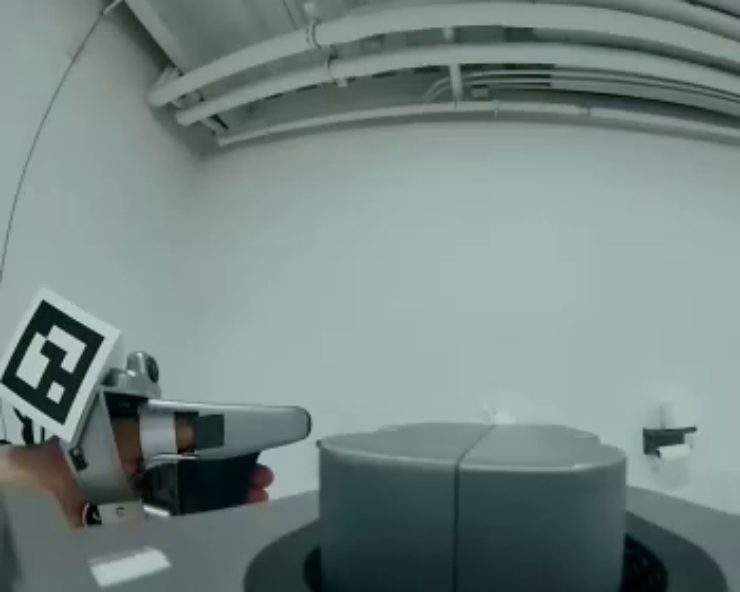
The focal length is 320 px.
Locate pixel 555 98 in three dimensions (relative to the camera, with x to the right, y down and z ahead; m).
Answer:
(0.748, -0.919, 1.146)

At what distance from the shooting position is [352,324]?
1.24 m

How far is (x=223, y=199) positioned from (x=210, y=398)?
0.98 metres

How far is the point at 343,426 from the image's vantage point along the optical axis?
114.0 cm

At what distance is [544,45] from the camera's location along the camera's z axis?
0.92m

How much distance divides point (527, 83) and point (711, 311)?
1.26 m

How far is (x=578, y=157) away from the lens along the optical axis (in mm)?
1105

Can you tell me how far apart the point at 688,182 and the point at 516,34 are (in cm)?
97.2

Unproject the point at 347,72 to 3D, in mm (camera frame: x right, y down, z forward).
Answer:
(-145, -906, 1234)

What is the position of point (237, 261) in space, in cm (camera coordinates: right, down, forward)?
(-61.5, -16.1, 154.8)

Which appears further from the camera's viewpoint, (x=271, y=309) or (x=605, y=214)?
(x=271, y=309)

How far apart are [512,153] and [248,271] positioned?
1.26 metres

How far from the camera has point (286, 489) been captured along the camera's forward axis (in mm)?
1141

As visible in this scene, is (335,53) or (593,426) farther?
(335,53)

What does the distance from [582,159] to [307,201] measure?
1222 millimetres

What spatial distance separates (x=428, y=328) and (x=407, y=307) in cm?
11.4

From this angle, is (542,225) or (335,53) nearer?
(542,225)

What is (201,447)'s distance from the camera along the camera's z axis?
0.18 m

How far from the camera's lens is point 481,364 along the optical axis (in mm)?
1020

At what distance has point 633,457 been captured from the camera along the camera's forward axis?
2.387 ft

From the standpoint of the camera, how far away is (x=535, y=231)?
42.54 inches
